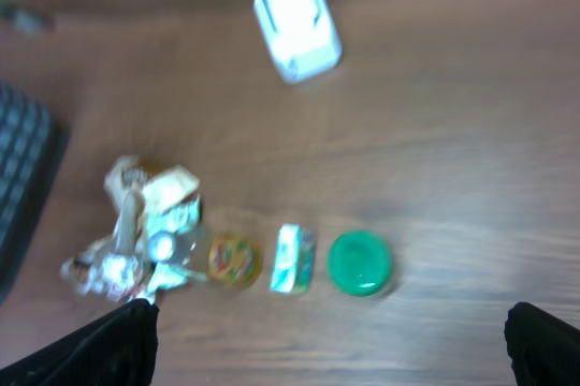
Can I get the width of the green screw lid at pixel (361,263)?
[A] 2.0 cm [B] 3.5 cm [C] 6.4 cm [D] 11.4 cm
C
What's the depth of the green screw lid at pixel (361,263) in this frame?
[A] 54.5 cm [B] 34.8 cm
B
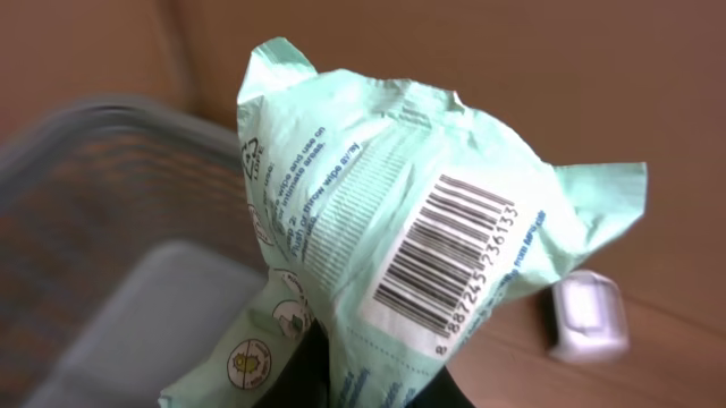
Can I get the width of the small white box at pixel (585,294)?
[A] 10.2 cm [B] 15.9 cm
A
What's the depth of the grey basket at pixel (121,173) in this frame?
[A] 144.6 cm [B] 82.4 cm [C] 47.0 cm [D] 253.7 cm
C
